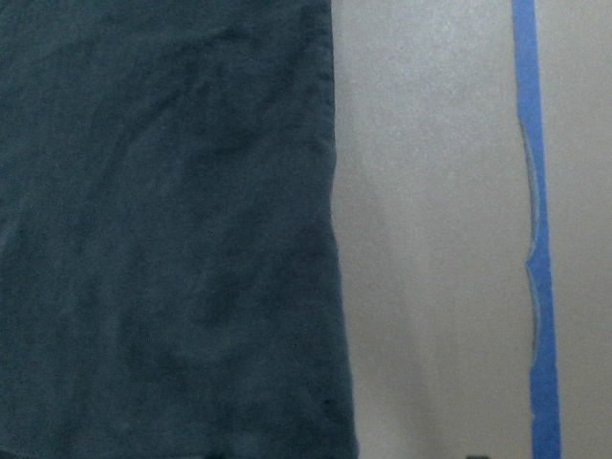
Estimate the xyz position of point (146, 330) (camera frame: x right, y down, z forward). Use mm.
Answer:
(-64, 41, 178)

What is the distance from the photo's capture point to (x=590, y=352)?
0.163 m

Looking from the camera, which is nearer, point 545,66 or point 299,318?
point 299,318

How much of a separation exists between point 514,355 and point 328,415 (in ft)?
0.240

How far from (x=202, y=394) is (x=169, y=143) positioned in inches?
4.28

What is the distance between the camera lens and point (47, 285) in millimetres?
192

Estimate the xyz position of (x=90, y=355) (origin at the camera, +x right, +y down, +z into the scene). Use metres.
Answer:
(-0.088, 0.052, 0.180)

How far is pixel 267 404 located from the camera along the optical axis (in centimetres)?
16.3

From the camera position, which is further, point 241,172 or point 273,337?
point 241,172

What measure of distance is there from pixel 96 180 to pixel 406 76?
0.486 feet

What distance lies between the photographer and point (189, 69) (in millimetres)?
209

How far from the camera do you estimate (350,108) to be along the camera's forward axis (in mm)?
198

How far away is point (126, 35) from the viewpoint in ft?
0.718

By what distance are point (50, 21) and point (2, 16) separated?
0.027 m

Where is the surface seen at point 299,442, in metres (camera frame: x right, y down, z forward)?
(-0.003, 0.077, 0.160)

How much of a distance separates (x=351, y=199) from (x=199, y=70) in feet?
0.313

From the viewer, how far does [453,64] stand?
197mm

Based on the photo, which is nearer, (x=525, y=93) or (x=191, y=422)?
(x=191, y=422)

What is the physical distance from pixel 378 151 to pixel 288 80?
0.053 metres

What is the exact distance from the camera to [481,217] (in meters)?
0.179

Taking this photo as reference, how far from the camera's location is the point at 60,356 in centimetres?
18.2
